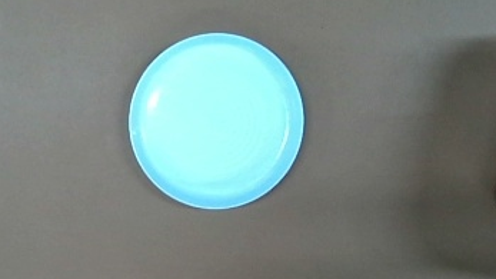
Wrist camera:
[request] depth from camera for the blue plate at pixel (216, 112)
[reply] Close to 0.600 m.
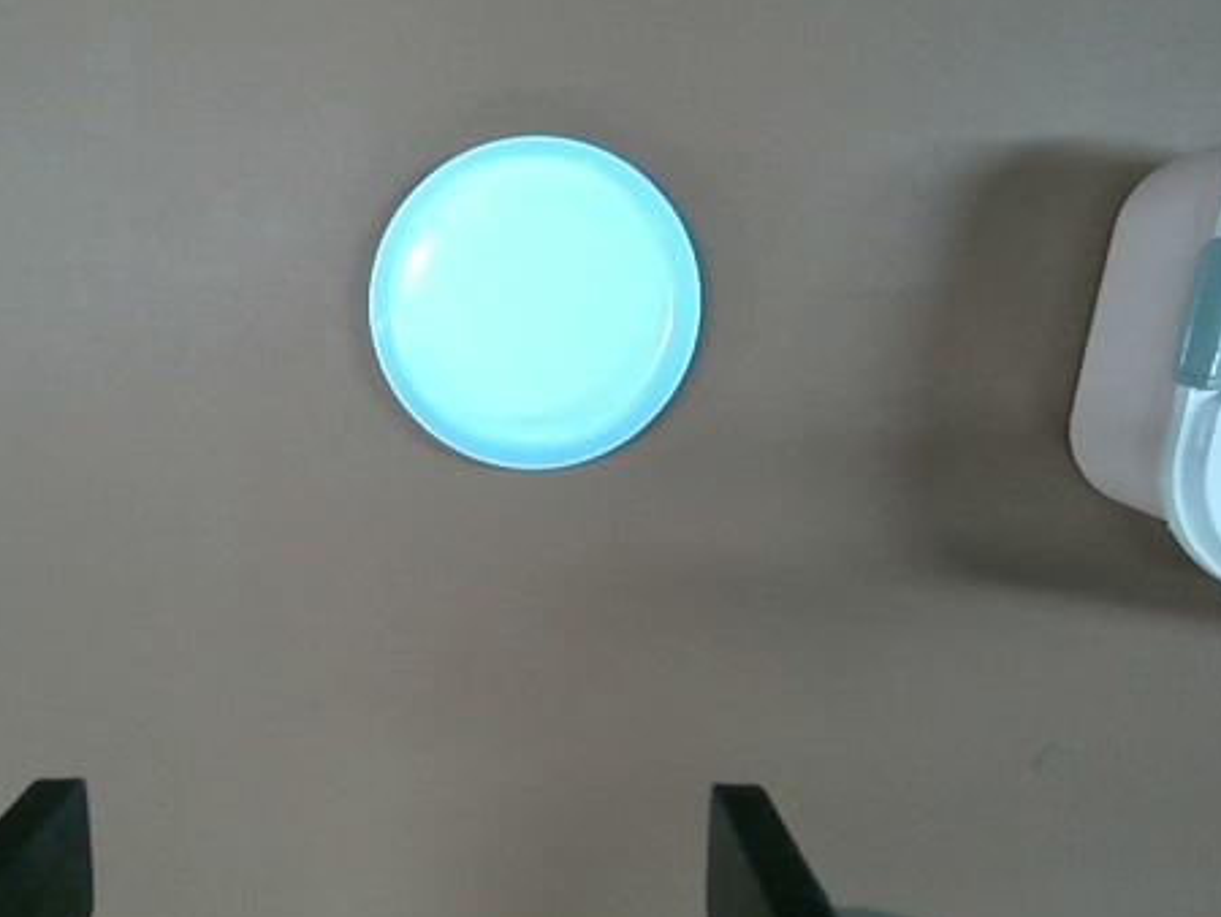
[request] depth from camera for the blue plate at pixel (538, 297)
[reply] Close to 0.601 m.
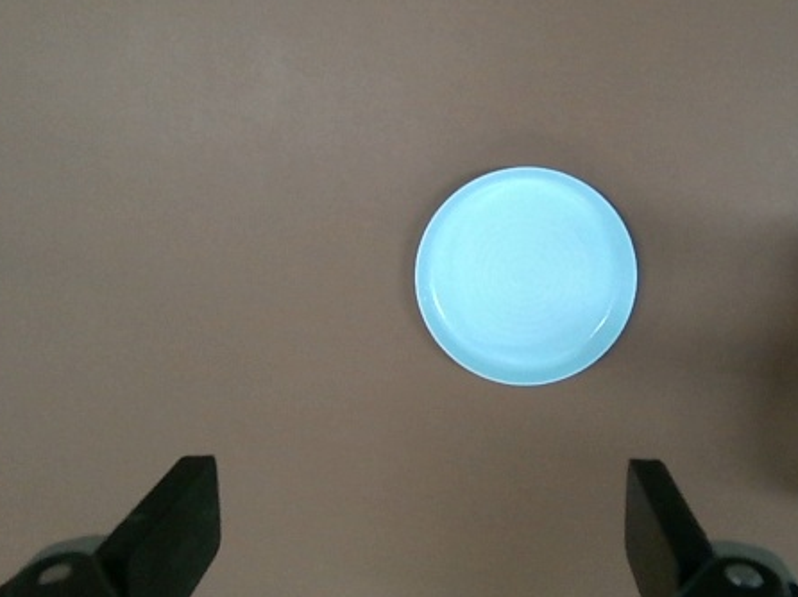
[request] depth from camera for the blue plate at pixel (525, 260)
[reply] Close to 0.594 m.
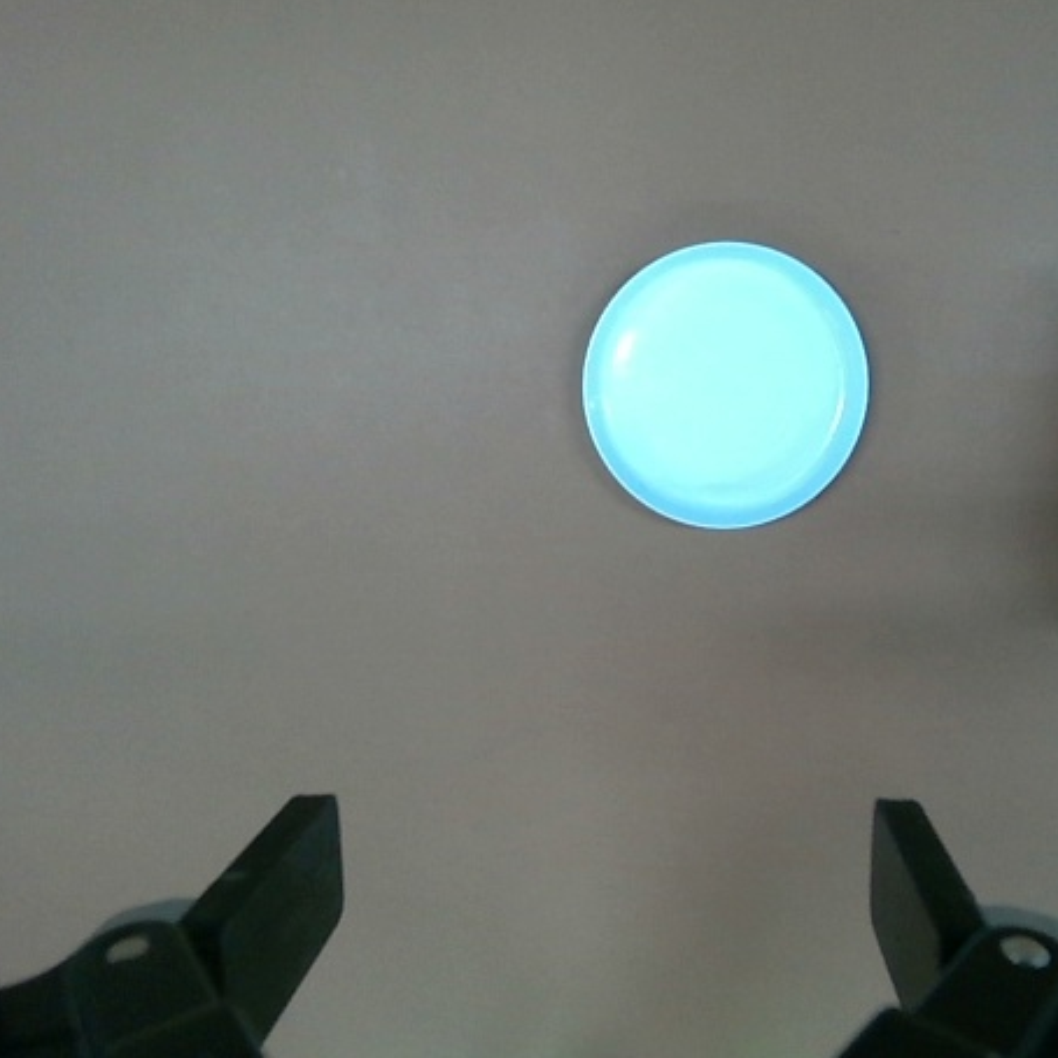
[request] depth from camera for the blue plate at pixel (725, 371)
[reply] Close to 0.599 m.
